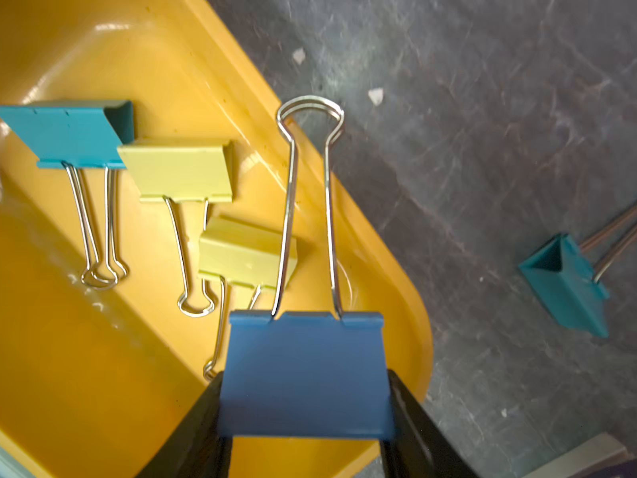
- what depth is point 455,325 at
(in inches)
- 7.3 in
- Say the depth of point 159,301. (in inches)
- 6.4 in
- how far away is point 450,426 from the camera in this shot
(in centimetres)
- 19.7 cm
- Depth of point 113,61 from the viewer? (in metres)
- 0.139 m
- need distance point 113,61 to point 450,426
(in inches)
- 11.9 in
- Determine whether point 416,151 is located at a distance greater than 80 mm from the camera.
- Yes
